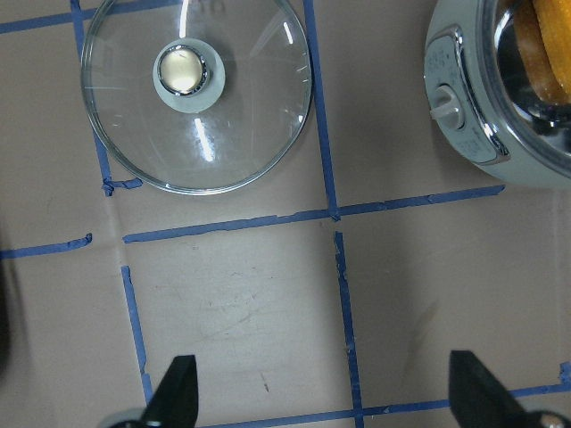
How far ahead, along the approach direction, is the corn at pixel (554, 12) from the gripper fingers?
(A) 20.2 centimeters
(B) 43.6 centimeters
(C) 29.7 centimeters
(A)
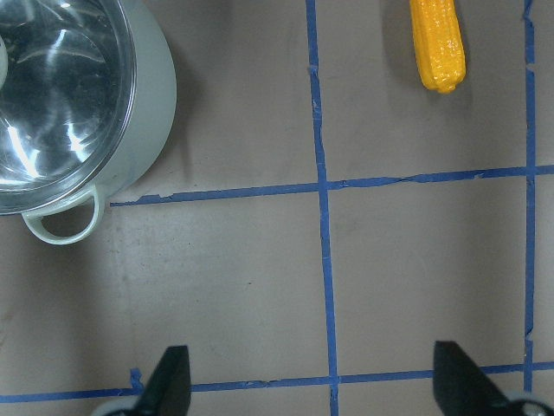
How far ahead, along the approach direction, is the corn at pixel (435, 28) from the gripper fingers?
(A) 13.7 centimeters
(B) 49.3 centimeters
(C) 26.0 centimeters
(C)
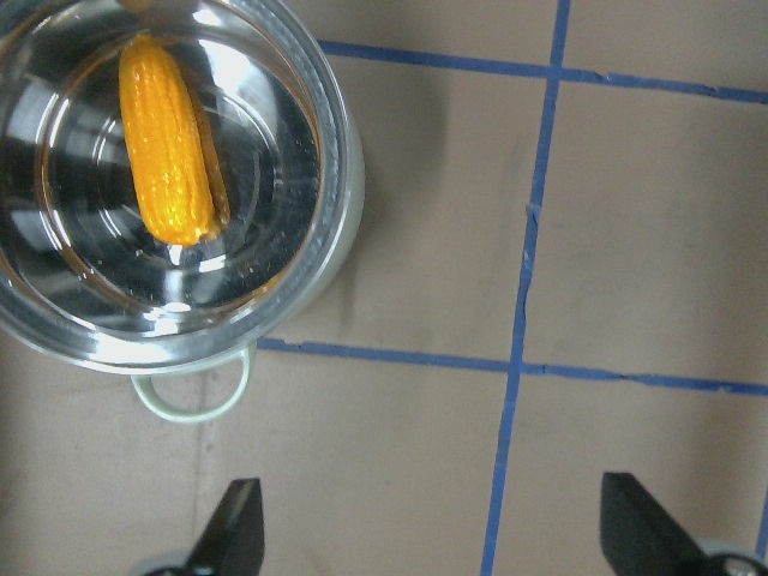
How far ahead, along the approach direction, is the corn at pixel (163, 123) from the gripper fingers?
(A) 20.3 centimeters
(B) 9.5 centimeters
(A)
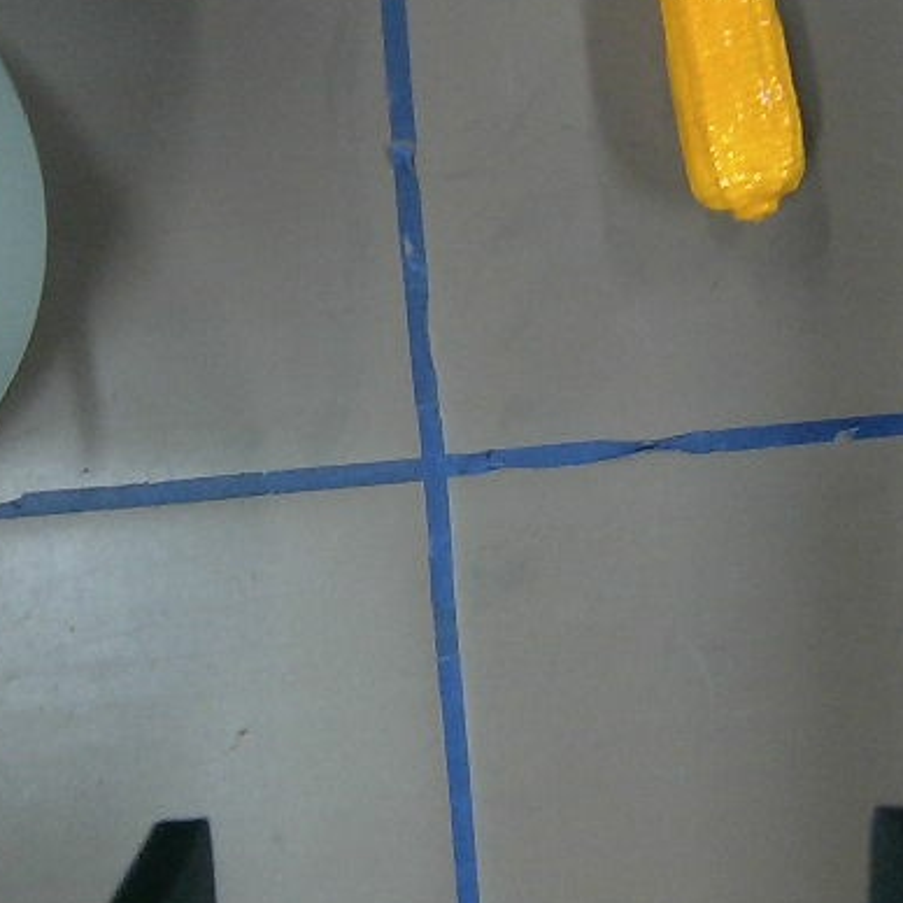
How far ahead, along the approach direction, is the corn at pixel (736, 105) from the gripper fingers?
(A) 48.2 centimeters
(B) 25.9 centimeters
(B)
